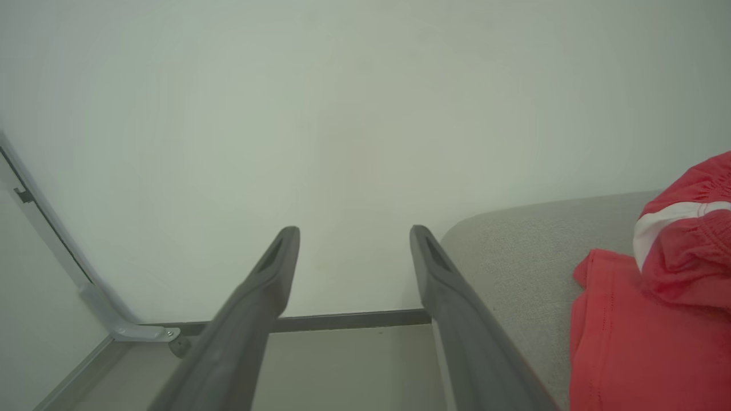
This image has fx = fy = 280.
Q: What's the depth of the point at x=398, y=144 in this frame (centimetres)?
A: Around 50.1 centimetres
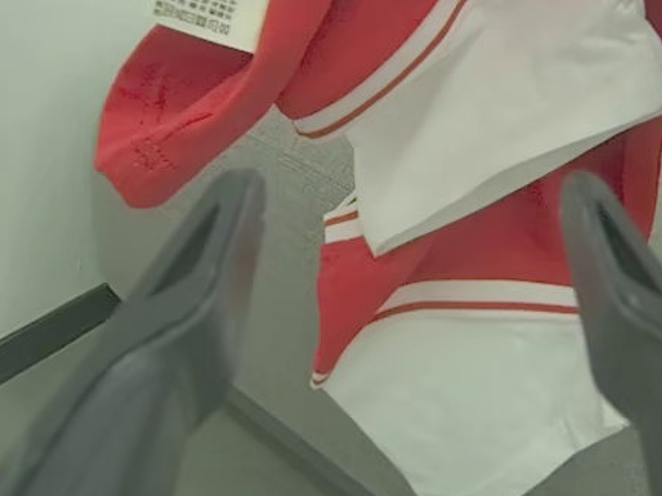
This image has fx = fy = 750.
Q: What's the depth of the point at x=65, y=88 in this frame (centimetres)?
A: Around 71.4 centimetres
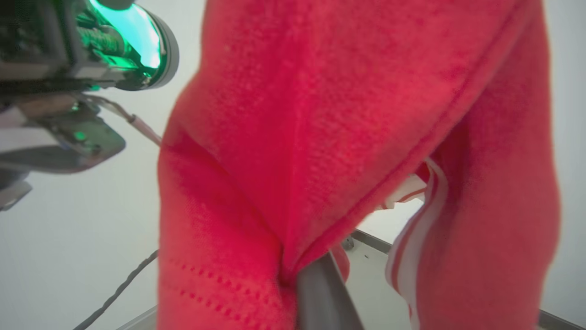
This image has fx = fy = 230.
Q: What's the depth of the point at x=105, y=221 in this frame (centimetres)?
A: Around 50.6 centimetres
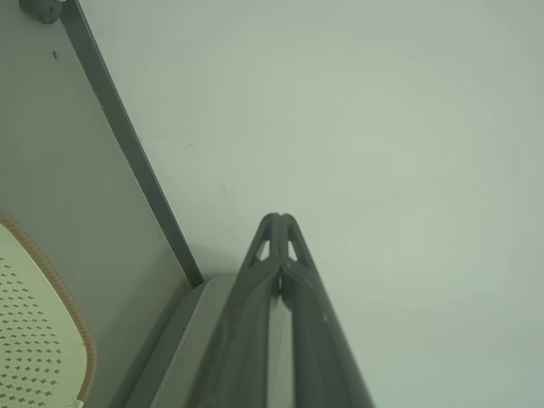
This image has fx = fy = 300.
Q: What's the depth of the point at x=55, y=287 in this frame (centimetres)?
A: Around 37.1 centimetres
